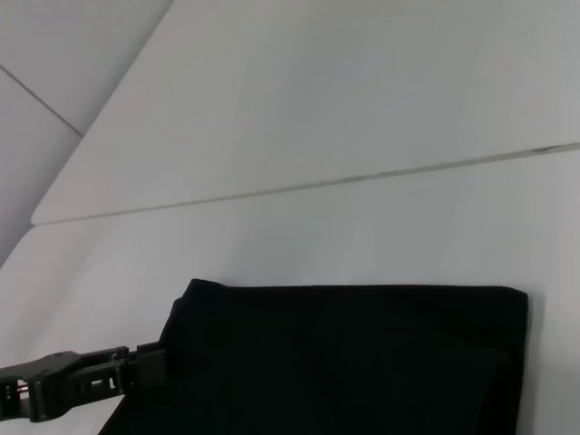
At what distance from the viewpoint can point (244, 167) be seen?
0.534 metres

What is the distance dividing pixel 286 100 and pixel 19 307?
386 mm

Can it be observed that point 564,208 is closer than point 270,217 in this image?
Yes

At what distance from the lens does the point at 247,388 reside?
358 millimetres

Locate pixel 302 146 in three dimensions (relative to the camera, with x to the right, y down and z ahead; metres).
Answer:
(0.006, -0.066, 0.499)

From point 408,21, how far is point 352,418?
14.85 inches

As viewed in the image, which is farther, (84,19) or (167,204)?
(84,19)

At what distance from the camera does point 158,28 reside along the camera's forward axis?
98.7 cm

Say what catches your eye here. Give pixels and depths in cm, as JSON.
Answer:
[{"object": "shirt", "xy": [344, 362], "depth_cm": 32.6}]

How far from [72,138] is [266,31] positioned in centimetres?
38.5

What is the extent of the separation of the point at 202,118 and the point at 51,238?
0.250 m

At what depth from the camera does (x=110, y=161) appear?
2.436 ft

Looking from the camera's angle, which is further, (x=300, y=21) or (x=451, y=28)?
(x=300, y=21)

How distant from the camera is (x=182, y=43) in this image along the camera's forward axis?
2.819 feet

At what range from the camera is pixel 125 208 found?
628mm

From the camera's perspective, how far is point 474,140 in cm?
38.1

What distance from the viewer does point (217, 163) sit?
0.570 metres

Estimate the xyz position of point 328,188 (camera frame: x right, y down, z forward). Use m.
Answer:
(0.027, -0.025, 0.440)
